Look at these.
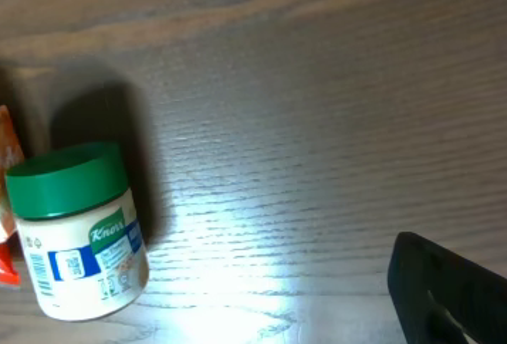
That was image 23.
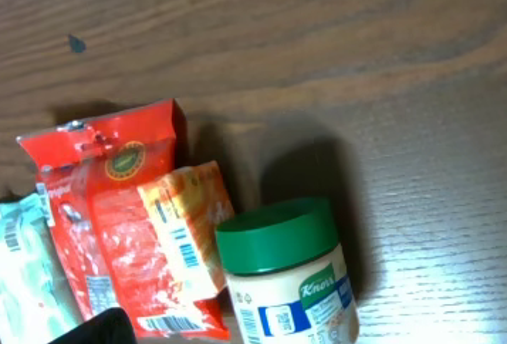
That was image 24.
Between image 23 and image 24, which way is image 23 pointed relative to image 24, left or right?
Right
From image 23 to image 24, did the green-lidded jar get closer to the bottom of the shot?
Yes
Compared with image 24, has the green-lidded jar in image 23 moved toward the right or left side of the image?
Left
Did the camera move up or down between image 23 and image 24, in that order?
Up
